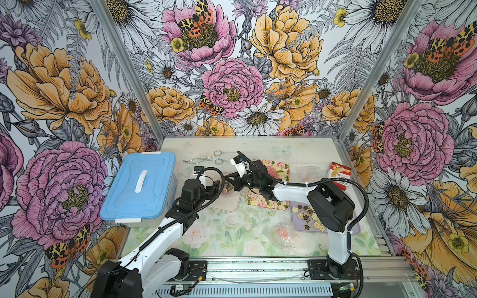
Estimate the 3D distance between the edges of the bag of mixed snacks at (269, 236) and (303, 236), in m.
0.157
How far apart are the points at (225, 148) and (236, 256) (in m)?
0.613
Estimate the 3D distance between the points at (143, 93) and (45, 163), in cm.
59.5
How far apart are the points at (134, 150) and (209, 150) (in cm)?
39.9
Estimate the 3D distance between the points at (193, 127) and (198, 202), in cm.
66.2
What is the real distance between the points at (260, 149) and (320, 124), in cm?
41.7
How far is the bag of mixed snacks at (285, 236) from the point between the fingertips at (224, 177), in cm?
36.6
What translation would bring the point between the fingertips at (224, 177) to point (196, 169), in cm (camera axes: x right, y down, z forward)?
-9.3, -4.9, -15.9
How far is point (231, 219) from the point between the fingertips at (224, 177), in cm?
20.2
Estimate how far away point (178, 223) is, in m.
0.569
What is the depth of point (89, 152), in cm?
69.7
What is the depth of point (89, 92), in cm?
69.7
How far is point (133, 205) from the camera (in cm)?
74.9
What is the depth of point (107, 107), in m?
0.788
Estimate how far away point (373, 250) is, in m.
0.810
